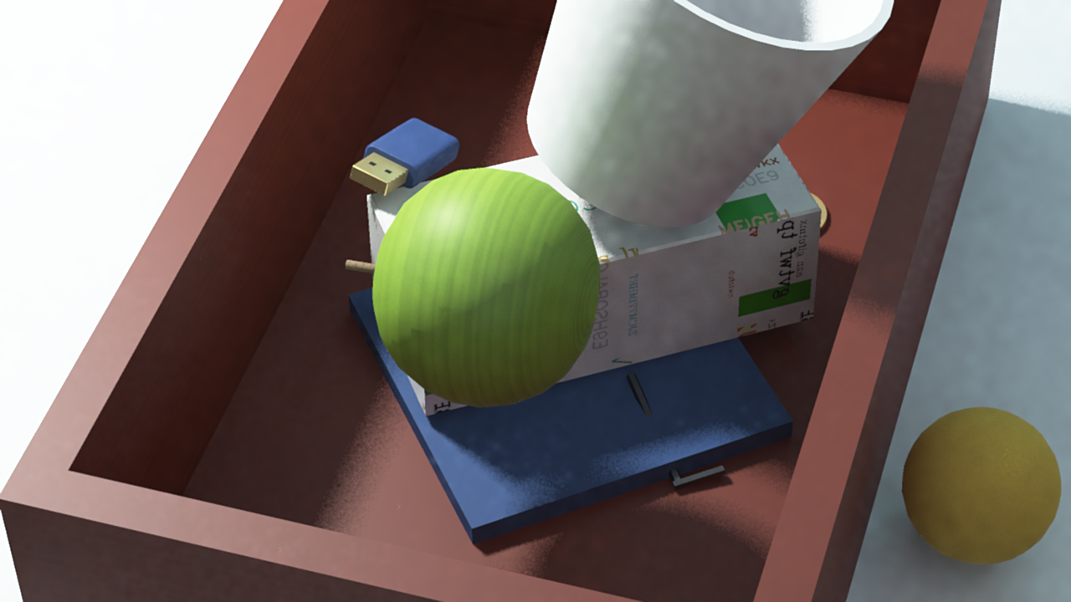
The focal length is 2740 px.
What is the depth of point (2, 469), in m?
0.78
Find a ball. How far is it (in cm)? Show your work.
Location: (981, 485)
Endpoints: (902, 485), (1060, 485)
Apparent span = 1060 − 902 = 158 px
Actual span ≈ 4.2 cm
Depth = focal length × actual span / apparent span = 2740 × 4.2 / 158 = 72.8 cm
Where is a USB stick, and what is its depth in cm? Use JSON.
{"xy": [405, 157], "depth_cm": 78.2}
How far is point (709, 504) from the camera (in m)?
0.76
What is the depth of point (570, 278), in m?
0.70
